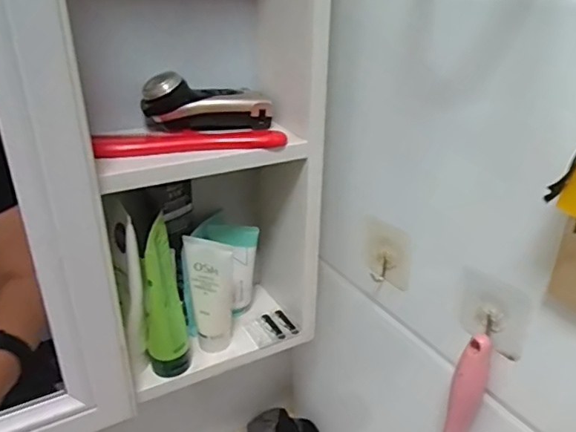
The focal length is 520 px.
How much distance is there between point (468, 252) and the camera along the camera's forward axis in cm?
39.8

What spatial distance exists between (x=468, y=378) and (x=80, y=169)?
327mm

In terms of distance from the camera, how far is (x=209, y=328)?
1.658 feet

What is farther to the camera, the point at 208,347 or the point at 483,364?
the point at 208,347

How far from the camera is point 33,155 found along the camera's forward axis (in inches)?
13.47

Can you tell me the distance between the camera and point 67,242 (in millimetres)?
368

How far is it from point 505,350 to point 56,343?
344 mm

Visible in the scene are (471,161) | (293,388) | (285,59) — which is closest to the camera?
(471,161)

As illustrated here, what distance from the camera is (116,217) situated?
0.447 meters

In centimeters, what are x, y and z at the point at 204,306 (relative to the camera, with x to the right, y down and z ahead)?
(-8.0, 8.7, 49.6)

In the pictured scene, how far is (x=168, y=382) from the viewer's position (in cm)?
48.1

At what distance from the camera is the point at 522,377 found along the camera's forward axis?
37.8cm

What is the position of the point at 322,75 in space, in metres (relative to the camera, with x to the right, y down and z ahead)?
(0.029, -0.117, 0.429)

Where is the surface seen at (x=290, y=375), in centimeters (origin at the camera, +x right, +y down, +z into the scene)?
(0.4, 22.3, 72.3)

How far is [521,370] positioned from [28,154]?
37.7 centimetres

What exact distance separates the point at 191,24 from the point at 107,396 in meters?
0.335

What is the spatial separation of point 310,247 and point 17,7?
310 millimetres

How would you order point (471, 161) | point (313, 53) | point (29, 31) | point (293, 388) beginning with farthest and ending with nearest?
point (293, 388), point (313, 53), point (471, 161), point (29, 31)

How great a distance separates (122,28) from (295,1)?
139 mm

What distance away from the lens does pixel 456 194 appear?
387mm

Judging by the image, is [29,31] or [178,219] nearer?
[29,31]

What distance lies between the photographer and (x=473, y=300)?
0.399 meters
